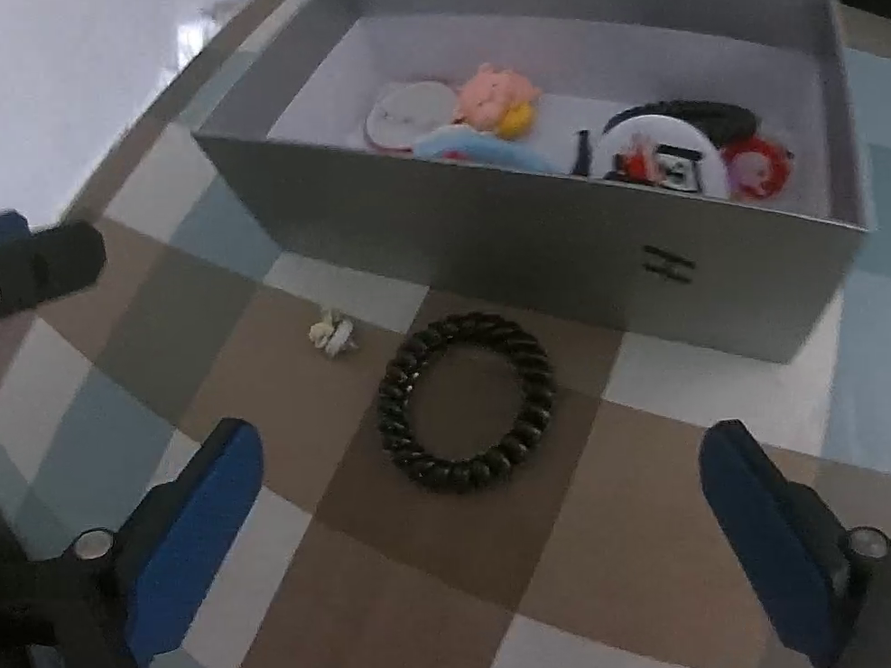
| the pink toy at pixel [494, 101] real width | 2.8 centimetres |
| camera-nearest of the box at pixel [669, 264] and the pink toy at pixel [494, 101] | The box |
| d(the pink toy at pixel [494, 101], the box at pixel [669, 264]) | 9.9 centimetres |
